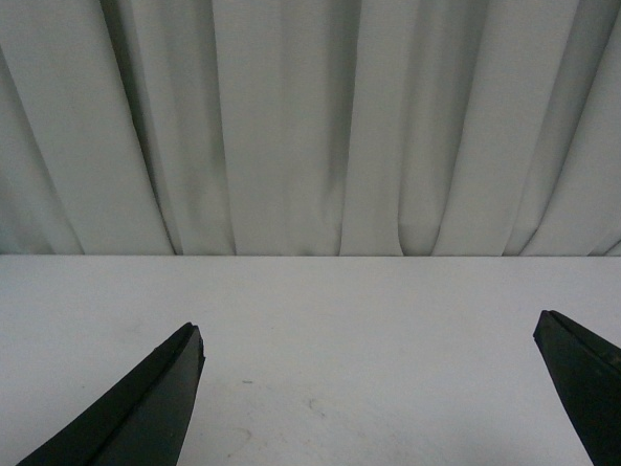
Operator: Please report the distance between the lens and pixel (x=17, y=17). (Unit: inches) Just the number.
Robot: 16.2
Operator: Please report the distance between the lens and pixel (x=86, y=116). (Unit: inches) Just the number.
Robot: 18.3
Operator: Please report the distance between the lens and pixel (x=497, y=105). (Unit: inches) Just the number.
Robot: 16.5
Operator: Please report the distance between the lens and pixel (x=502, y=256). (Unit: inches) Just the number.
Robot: 22.5
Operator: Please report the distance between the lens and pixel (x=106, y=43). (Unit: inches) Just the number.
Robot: 16.8
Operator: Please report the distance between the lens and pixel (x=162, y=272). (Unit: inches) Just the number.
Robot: 22.3
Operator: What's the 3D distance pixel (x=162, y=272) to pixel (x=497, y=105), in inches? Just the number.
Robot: 17.9
